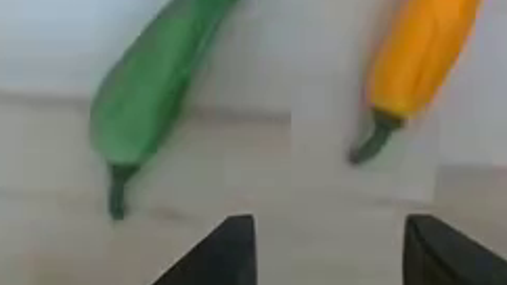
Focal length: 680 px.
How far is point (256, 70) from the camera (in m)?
0.140
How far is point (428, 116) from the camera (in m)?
0.144
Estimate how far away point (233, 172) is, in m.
0.142
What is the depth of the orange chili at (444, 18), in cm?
13.6
